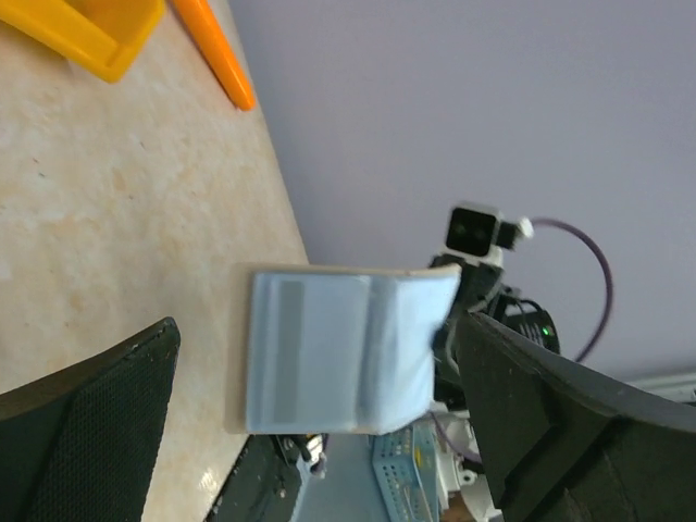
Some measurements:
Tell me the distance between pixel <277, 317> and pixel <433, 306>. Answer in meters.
Straight-line distance, pixel <277, 317> to pixel <433, 306>: 0.096 m.
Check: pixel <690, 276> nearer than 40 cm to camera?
no
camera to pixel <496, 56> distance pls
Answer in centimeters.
The estimated depth of pixel <496, 56> from the camera is 73.2 cm.
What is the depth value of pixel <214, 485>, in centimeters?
In camera coordinates, pixel <214, 485> has a depth of 40.0 cm.
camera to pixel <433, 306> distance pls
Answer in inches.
The distance between the lens and pixel <433, 306> is 11.5 in.
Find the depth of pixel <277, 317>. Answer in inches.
Seen from the camera, pixel <277, 317> lies at a depth of 10.6 in.
